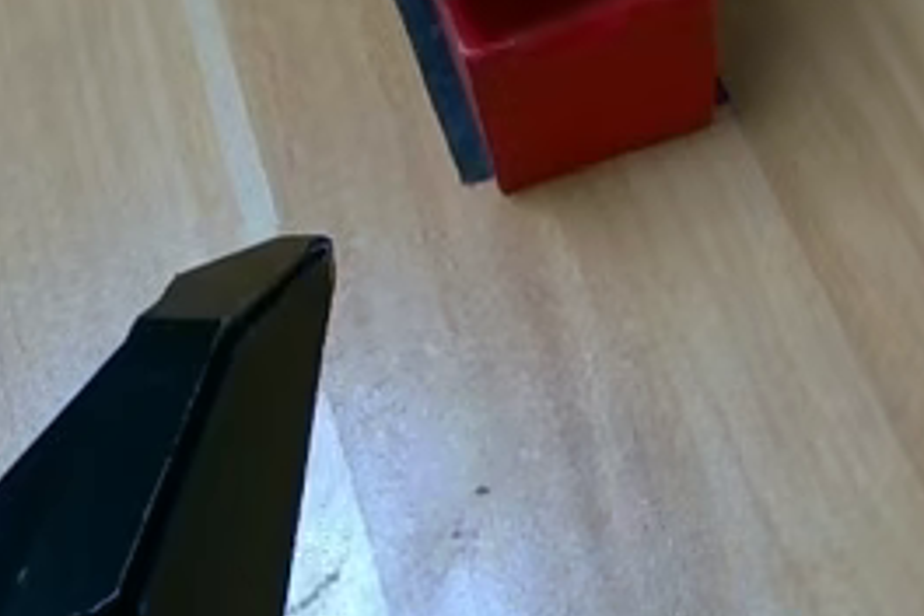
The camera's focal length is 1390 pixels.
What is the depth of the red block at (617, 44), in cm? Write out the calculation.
Physical size: about 4.1 cm
Opposite edges: (468, 94), (717, 11)
Apparent size = sqrt((717 - 468)^2 + (94 - 11)^2) = 262 px
Distance = focal length * physical size / apparent size = 1390 * 4.1 / 262 = 21.8 cm
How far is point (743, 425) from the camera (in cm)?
21.2
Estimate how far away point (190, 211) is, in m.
0.24
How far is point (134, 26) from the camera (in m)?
0.26
